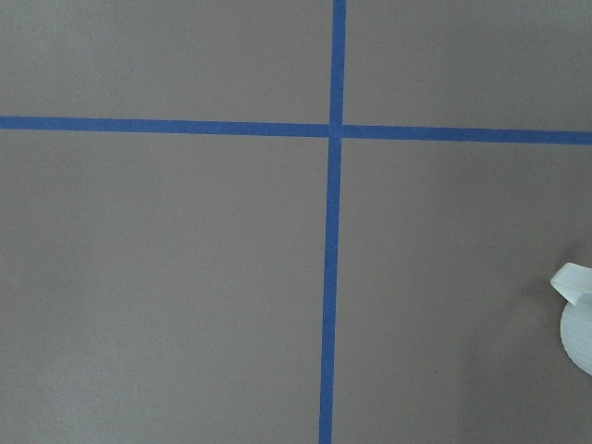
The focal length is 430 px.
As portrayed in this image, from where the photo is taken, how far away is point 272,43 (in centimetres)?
32.8

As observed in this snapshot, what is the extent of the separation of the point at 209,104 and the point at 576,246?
0.984 ft

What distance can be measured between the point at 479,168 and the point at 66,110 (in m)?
0.320

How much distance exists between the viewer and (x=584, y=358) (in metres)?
0.304

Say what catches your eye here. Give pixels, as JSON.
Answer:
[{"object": "cup", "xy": [578, 334]}]

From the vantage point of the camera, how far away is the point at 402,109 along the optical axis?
327 millimetres

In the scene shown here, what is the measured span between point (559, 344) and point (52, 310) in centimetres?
39.3

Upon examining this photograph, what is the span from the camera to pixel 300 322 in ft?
1.089

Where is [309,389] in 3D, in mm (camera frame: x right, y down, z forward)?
(10, 128, 333)

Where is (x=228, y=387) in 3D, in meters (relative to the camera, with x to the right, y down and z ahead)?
(-0.053, 0.126, 0.334)

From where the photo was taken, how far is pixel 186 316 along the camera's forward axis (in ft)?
1.096

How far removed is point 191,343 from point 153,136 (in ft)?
0.535

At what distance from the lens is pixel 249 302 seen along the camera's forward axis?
1.091ft

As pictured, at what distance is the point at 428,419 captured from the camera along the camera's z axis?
33.1 centimetres

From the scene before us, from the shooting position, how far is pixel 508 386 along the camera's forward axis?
329 mm
